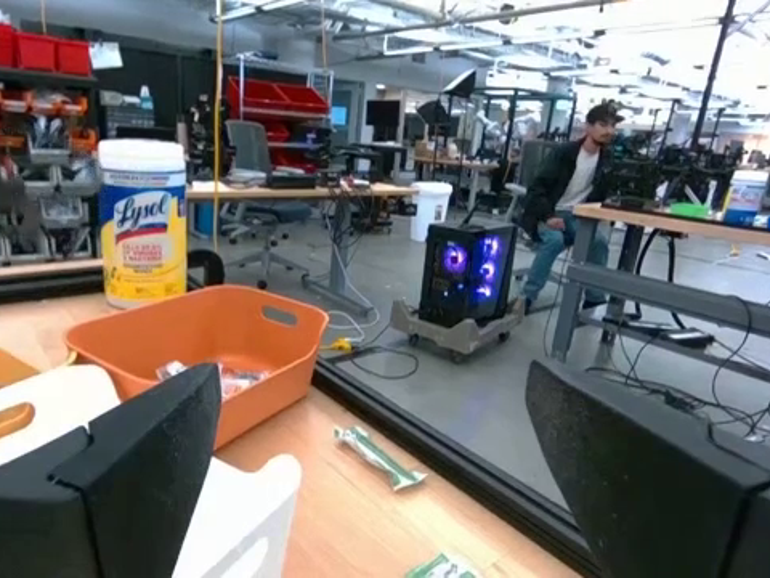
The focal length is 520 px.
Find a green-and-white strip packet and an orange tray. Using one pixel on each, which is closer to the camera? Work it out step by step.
Green-and-white strip packet: at (353, 435), depth ≈ 43.2 cm
Orange tray: at (235, 326), depth ≈ 55.2 cm
Comparison: 43.2 < 55.2
Answer: green-and-white strip packet
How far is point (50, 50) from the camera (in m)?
1.880
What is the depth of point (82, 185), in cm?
202.5
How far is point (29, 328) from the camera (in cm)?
61.1
